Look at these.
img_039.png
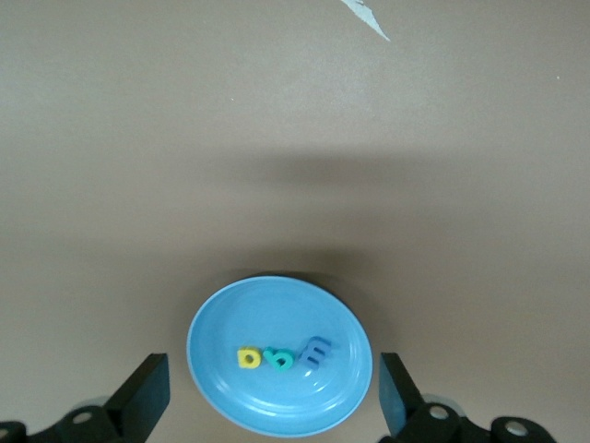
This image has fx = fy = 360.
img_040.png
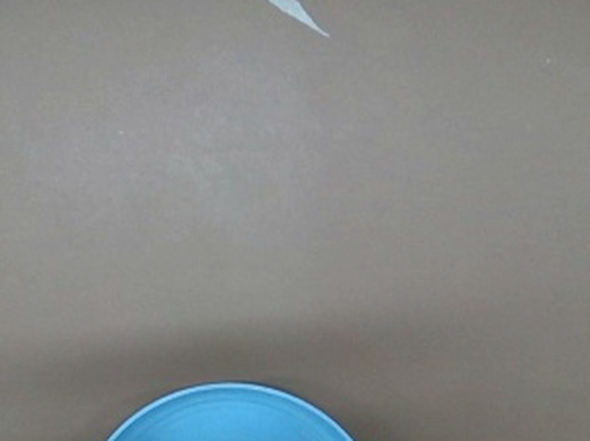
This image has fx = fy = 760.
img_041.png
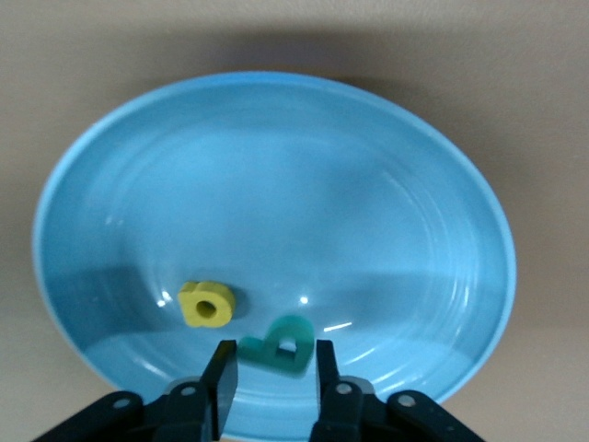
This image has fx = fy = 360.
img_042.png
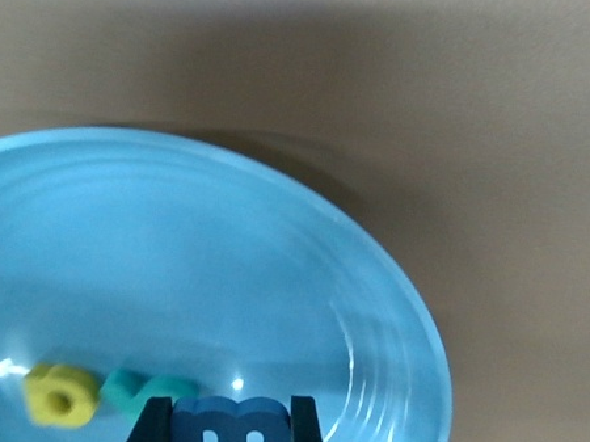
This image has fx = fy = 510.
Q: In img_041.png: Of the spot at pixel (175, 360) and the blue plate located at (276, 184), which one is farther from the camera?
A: The spot at pixel (175, 360).
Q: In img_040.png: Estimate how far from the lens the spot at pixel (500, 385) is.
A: 51.1 cm.
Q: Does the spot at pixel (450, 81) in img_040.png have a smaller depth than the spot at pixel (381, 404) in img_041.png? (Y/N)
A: N.
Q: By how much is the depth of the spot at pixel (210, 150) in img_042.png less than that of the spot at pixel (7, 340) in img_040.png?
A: 35.1 cm.
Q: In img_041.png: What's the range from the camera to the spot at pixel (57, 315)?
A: 15.5 cm.
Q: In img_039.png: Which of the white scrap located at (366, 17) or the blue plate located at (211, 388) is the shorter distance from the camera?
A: The white scrap.
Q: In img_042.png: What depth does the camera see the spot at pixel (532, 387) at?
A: 18.9 cm.
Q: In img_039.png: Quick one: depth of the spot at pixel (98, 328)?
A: 41.9 cm.
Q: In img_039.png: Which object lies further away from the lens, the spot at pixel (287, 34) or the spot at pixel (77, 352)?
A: The spot at pixel (77, 352).
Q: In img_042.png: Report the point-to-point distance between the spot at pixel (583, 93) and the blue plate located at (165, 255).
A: 12.8 cm.
